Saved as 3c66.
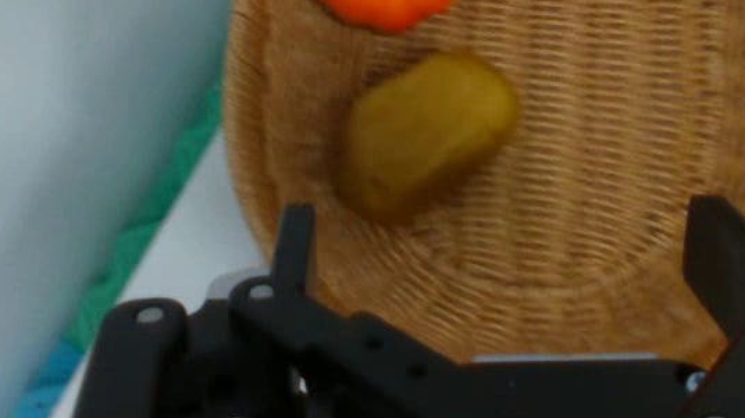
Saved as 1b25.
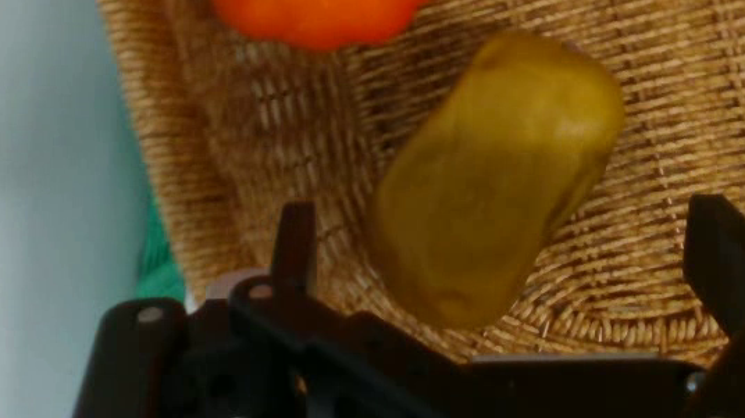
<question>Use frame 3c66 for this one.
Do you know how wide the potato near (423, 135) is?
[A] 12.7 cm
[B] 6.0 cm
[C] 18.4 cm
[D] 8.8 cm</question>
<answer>[B] 6.0 cm</answer>
